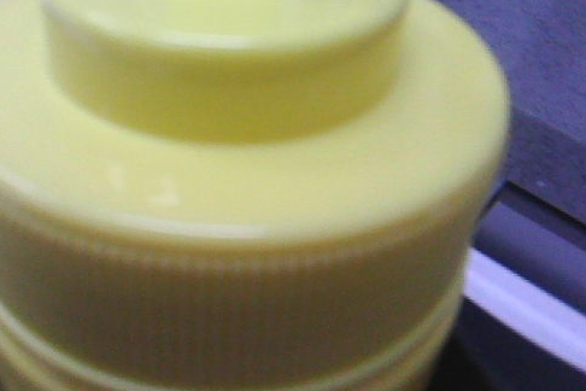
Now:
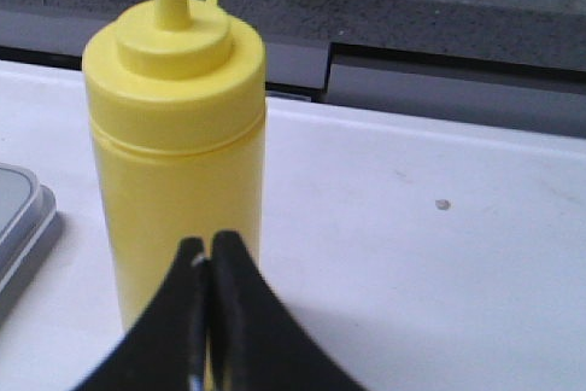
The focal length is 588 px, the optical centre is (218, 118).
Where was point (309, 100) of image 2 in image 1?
hidden
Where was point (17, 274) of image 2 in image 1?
hidden
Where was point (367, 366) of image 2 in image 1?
out of view
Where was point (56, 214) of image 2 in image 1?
hidden
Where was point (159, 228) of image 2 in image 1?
out of view
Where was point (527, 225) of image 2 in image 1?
out of view
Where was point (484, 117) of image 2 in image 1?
out of view
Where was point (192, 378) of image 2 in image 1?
on the gripper
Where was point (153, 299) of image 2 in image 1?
on the gripper
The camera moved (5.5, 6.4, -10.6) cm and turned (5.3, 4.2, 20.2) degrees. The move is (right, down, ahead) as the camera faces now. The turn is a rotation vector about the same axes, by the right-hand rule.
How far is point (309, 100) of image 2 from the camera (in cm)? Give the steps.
Match in image 1: hidden, so can't triangulate
Estimated depth: about 45.1 cm
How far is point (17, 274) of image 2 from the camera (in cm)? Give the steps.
Match in image 1: hidden, so can't triangulate
Estimated depth: about 31.9 cm
